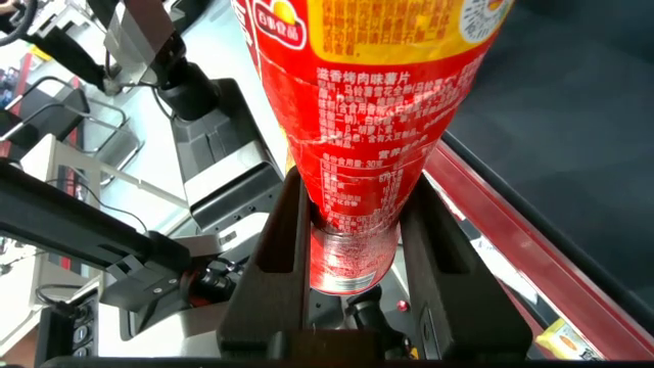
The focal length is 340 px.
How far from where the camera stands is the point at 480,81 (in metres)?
0.29

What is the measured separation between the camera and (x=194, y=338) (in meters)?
0.37

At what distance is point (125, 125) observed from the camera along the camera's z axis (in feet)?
8.94

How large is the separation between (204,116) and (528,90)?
1.656 feet

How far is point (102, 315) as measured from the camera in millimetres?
428

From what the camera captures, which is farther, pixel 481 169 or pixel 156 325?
pixel 156 325

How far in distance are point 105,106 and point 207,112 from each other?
3.04 metres

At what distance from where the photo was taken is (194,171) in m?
0.54

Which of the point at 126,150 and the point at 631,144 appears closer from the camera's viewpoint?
the point at 631,144

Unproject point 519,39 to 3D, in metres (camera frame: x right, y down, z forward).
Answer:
(0.168, -0.126, 0.284)

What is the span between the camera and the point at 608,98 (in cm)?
23.5

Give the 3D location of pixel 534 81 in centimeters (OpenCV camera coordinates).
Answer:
(16.9, -8.3, 26.5)

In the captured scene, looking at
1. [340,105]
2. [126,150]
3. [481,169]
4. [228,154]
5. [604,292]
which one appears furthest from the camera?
[126,150]

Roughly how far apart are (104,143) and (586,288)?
3.20 m

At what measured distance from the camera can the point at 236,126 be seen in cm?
56.5

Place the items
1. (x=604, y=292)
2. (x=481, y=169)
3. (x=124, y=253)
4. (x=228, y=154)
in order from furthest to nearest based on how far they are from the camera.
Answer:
(x=228, y=154) → (x=124, y=253) → (x=481, y=169) → (x=604, y=292)

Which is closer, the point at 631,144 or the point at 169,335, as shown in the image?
the point at 631,144

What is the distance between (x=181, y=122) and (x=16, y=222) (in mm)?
378

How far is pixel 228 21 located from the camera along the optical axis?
255.2cm

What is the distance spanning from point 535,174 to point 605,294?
3.39 inches

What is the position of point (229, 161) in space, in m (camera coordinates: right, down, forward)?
(-0.148, -0.037, 0.520)

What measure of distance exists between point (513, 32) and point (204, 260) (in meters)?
0.42

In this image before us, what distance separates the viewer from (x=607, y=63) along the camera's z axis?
24.4 cm
